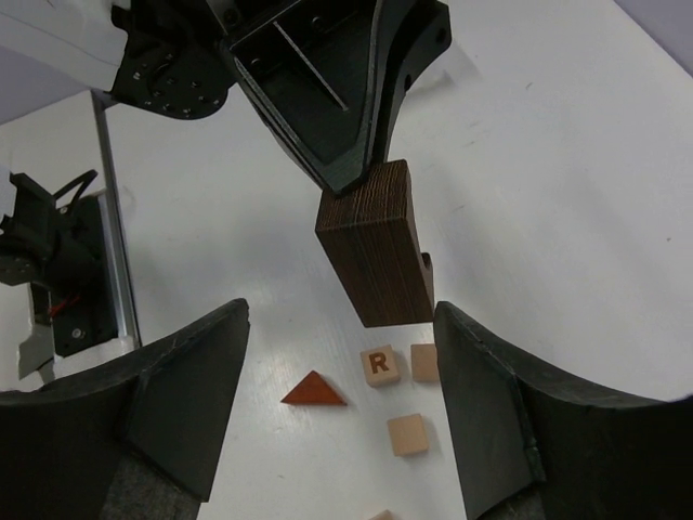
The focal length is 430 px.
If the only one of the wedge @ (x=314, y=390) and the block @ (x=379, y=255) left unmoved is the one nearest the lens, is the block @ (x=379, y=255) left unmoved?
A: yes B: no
A

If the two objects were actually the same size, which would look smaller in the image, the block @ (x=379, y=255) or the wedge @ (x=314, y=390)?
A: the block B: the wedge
B

